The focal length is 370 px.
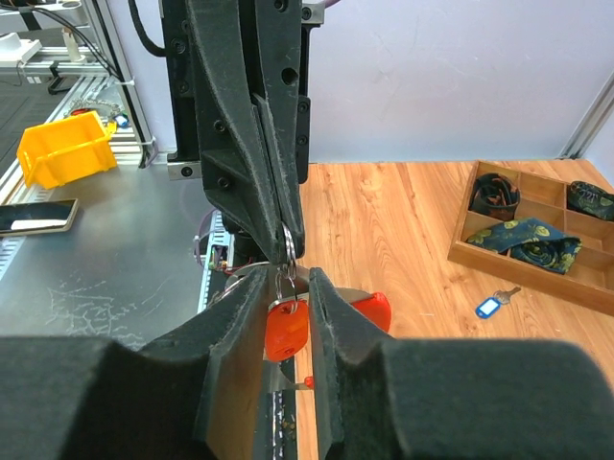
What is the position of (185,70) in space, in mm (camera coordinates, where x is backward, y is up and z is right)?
(-177, 75, -56)

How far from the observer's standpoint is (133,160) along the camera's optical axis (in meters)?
0.838

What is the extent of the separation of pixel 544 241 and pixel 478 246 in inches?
3.95

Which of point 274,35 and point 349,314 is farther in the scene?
point 274,35

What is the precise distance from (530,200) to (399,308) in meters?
0.343

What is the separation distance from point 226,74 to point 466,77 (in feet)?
2.506

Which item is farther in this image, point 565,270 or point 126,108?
point 126,108

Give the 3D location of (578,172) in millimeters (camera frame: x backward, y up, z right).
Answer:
(-838, 124, 622)

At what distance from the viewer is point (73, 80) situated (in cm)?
111.5

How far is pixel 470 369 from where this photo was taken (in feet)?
0.105

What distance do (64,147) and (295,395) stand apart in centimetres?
71.9

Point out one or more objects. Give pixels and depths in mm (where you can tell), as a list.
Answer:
- keyring [289, 251]
- wooden compartment tray [512, 267]: 612 mm
- red-headed key [288, 326]
- blue-tagged key [489, 307]: 596 mm

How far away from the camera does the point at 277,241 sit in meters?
0.146

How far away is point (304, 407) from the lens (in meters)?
0.493

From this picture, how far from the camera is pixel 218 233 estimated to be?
696mm

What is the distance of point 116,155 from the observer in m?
0.849

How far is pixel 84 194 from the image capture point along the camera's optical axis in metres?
0.761

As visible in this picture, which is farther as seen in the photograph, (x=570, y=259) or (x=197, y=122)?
(x=570, y=259)
